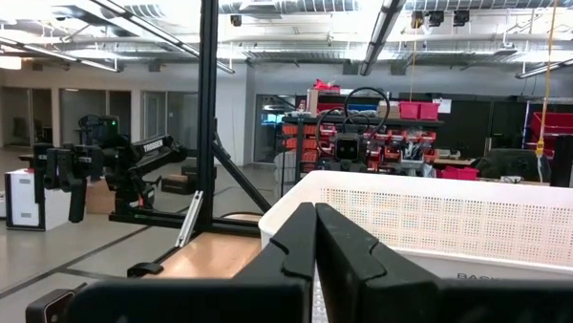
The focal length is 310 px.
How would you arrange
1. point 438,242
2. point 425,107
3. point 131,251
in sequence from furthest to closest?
1. point 131,251
2. point 425,107
3. point 438,242

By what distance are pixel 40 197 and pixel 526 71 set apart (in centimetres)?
567.4

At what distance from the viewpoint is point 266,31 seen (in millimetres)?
4112

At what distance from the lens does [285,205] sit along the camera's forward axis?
251 mm

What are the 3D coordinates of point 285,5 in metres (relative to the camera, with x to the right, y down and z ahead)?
(-0.016, -1.636, 3.212)

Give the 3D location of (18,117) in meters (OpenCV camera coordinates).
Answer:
(-4.130, -0.685, 4.636)

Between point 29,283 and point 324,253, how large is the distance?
284.5cm

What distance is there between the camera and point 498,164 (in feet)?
8.117

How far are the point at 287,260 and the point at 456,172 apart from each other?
245.7cm

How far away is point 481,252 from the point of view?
41.9cm

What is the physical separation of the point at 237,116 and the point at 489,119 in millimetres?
3389

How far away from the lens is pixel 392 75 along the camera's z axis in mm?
4335

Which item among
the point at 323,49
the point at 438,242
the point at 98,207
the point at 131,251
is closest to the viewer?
the point at 438,242

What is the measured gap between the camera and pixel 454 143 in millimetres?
3685

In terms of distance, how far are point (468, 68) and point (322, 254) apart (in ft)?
15.596

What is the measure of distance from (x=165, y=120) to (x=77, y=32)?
5.388ft

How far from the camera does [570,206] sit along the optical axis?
39.2cm

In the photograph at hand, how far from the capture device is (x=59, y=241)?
2810 millimetres

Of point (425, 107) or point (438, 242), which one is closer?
point (438, 242)

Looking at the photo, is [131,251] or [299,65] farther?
[299,65]

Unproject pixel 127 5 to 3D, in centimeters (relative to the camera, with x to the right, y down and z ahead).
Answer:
(-172.7, -169.6, 328.7)

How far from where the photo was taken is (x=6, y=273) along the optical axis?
7.267 feet

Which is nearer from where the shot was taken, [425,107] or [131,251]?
[425,107]
